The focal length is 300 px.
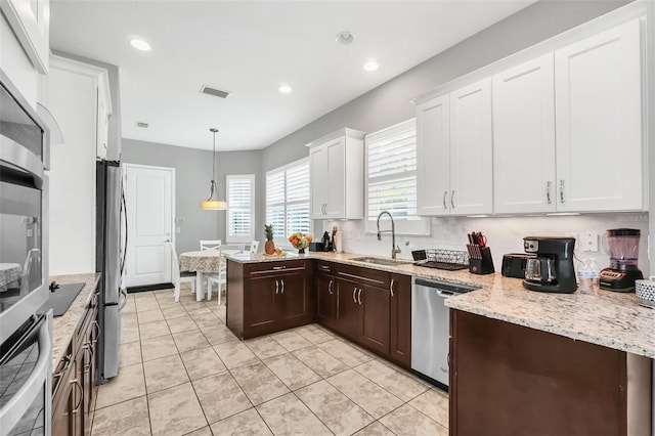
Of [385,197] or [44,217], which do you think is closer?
[44,217]

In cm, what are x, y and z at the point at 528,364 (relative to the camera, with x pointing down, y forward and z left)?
(65, 132, -89)

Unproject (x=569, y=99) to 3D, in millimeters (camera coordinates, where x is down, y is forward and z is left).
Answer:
(-748, 1893, -1531)

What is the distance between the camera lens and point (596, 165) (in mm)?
1790

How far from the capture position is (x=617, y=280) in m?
1.73

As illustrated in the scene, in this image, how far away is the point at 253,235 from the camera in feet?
22.8

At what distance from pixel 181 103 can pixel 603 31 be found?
4.51 m

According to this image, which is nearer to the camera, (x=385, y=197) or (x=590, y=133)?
(x=590, y=133)

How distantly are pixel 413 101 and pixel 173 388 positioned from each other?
3274mm

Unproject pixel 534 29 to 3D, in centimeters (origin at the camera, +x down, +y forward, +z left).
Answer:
(-149, 237, -164)

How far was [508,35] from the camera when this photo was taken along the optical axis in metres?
2.53

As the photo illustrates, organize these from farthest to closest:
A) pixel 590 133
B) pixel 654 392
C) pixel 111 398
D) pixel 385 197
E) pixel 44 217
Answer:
pixel 385 197 → pixel 111 398 → pixel 590 133 → pixel 654 392 → pixel 44 217

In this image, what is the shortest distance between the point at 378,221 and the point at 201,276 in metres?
3.17

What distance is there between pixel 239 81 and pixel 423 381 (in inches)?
146

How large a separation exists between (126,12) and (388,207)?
3.05 meters

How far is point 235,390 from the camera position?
2.36 meters

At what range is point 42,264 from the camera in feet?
3.23

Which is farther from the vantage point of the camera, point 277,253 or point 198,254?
point 198,254

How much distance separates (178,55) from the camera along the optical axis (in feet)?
10.0

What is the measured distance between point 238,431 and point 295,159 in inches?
175

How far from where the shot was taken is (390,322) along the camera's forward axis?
2.74 meters

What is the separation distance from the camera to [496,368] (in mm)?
1420

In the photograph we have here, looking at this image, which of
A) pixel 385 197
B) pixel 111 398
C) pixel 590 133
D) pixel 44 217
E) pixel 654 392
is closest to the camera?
pixel 44 217
